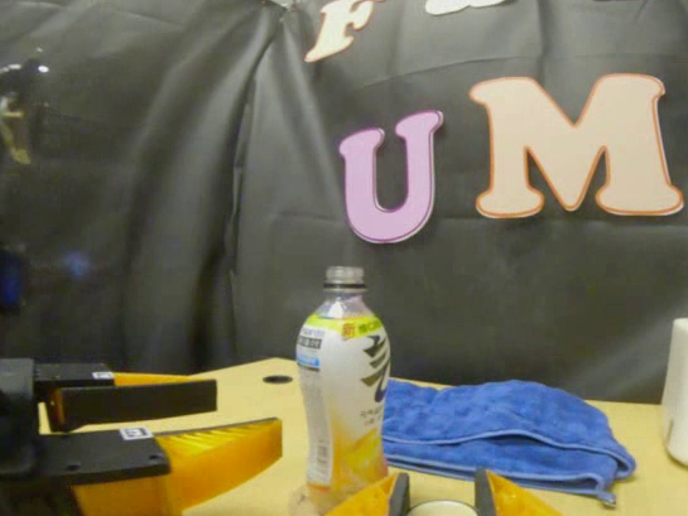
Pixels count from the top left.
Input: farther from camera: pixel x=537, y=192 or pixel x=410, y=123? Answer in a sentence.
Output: I think pixel x=410, y=123.
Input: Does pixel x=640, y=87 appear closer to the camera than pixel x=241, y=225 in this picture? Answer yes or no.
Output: Yes.
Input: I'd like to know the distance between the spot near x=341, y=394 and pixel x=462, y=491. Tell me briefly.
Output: Just about 0.176 m.
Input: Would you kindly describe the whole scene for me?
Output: A plastic drink bottle with a white and yellow label stands in front of a crumpled blue cloth, with part of a white object at the right edge. Black and orange gripper parts reach in from the left and the bottom. Behind everything hangs a dark sheet decorated with large cut-out letters, including a purple U and a peach-coloured M.
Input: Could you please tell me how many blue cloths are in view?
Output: There is one blue cloth in view.
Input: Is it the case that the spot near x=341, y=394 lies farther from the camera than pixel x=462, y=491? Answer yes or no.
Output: No.
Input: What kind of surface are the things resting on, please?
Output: They are resting on a light tan, wood-coloured tabletop.
